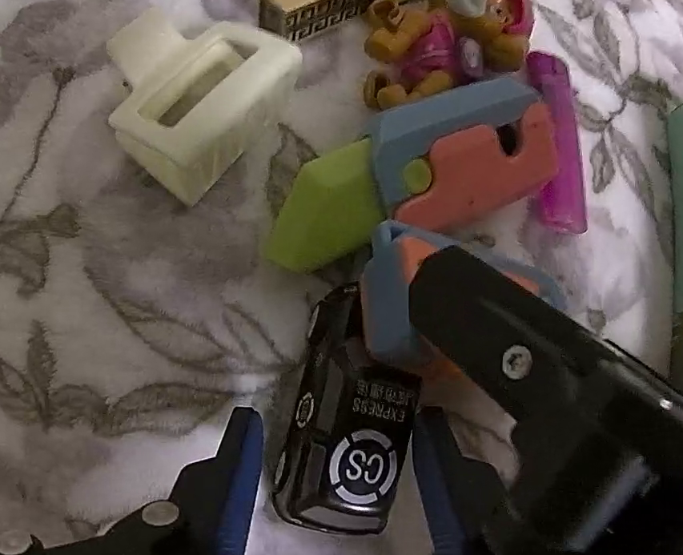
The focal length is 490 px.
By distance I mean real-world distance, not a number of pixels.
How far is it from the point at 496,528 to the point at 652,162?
7.98 inches

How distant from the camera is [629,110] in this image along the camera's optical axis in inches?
7.91

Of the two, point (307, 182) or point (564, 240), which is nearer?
point (307, 182)

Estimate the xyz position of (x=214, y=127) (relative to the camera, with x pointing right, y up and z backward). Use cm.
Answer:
(-3.2, 3.9, -11.9)

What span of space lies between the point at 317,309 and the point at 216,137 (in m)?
0.057

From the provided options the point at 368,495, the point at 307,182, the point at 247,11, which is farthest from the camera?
the point at 247,11

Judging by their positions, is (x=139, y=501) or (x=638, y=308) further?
(x=638, y=308)

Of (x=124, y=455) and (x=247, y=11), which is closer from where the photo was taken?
(x=124, y=455)

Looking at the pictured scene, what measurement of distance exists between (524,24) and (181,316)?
15.7 cm

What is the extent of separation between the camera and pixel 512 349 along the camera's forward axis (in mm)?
72

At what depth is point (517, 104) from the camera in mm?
145

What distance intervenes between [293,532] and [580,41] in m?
0.244

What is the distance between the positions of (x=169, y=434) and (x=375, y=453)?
5.9 centimetres

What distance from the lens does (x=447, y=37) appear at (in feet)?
0.506

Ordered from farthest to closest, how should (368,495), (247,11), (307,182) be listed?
1. (247,11)
2. (307,182)
3. (368,495)

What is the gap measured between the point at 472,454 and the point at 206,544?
0.104 m

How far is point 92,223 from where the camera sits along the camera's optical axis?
0.135 metres

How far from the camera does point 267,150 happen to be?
153 millimetres

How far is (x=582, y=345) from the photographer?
0.211ft

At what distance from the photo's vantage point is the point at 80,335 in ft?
0.420

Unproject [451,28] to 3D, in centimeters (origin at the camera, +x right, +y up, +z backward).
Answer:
(3.9, 8.8, -15.6)

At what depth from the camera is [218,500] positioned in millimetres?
77

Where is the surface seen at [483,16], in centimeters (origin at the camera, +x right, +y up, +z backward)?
(5.1, 9.4, -15.3)
